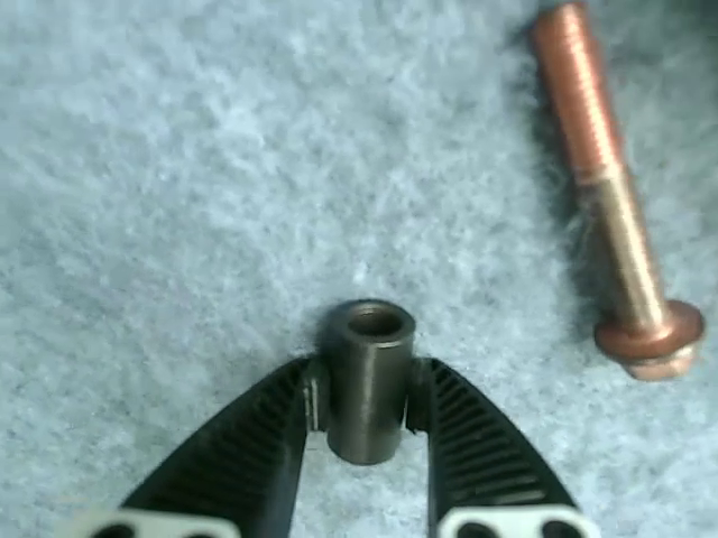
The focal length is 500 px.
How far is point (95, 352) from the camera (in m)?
0.122
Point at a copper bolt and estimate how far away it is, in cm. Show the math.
Pixel: (652, 333)
Edge pixels: (534, 25), (667, 376)
Size in pixels = √((667 - 534)² + (376 - 25)²) = 375 px
Real size ≈ 7.1 cm
Distance = focal length · real size / size in pixels = 500 · 7.1 / 375 = 9.5 cm
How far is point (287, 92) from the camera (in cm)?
9.3
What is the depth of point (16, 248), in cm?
11.0
